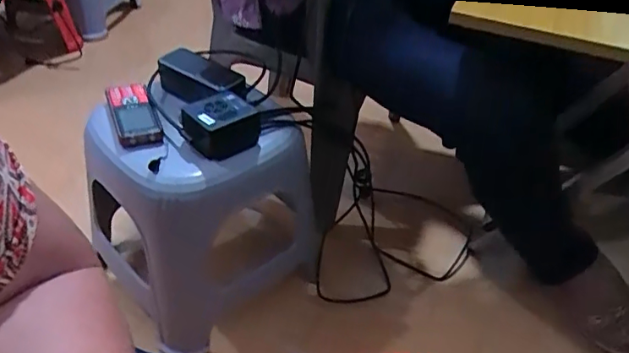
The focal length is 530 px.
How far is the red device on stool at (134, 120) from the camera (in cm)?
68.7
